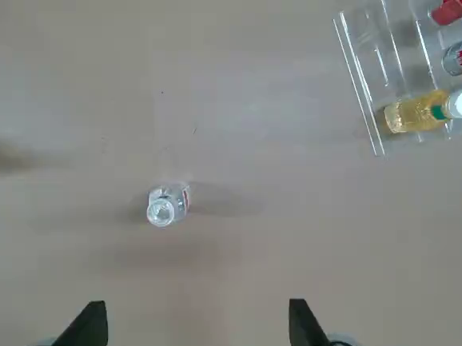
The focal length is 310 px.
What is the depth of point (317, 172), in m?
0.648
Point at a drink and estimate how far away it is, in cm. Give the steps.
Position in the image: (427, 112)
Opposite edges: (426, 95), (436, 128)
Size in the image = √((436 − 426)² + (128 − 95)²) = 34 px
Real size ≈ 6.0 cm
Distance from the camera = focal length × real size ÷ size in the image = 310 × 6.0 ÷ 34 = 54.7 cm
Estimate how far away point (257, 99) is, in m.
0.629
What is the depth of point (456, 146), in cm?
63.6
